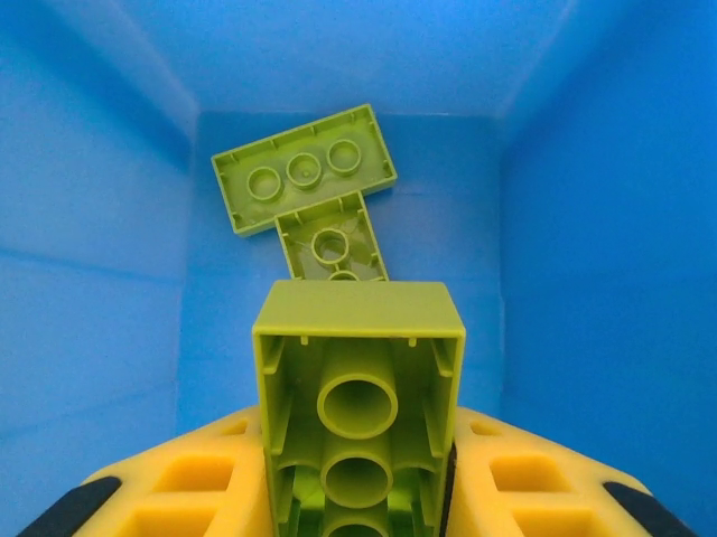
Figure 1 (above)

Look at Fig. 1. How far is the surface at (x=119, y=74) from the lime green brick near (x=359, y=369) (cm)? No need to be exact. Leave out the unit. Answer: 11
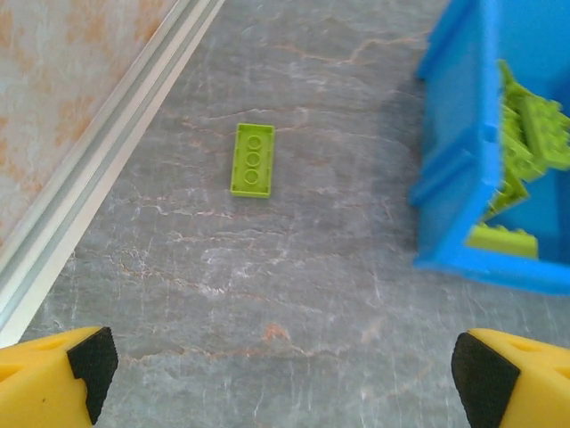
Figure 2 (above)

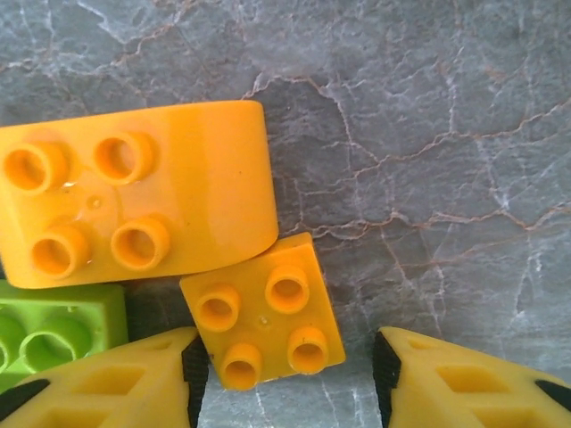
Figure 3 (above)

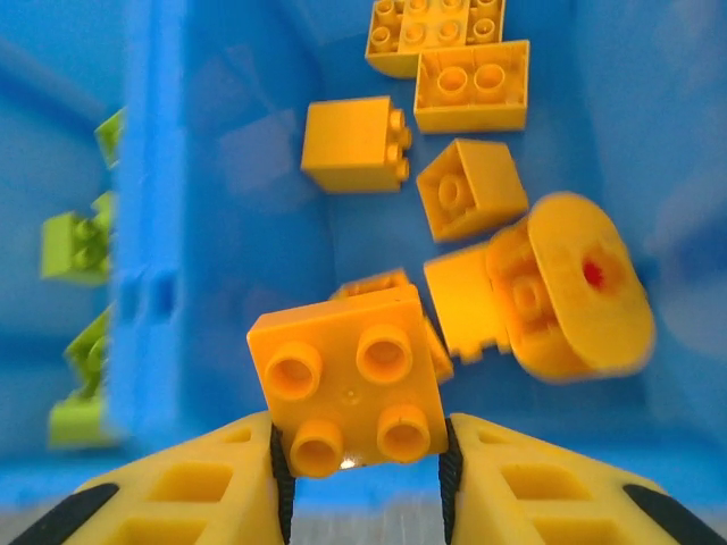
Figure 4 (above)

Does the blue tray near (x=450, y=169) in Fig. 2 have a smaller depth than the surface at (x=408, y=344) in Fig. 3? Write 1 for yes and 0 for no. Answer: 0
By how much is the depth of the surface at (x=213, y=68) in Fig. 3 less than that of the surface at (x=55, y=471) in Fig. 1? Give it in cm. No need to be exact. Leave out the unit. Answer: 3
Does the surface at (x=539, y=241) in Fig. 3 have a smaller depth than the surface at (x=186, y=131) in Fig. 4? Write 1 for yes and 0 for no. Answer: 1
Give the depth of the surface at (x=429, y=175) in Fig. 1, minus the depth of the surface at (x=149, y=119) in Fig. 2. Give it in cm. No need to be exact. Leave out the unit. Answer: -14
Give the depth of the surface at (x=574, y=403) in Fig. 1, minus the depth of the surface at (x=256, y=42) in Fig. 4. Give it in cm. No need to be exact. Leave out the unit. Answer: -5
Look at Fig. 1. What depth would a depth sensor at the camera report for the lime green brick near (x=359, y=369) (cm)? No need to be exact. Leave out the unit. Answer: 7
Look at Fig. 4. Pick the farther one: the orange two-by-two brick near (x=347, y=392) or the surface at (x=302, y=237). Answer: surface at (x=302, y=237)
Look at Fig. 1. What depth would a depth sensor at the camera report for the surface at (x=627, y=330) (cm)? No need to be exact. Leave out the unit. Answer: 10
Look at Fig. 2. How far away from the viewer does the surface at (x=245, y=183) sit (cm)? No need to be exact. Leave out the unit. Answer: 29
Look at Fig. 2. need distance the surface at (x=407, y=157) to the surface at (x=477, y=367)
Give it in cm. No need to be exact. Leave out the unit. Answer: 26
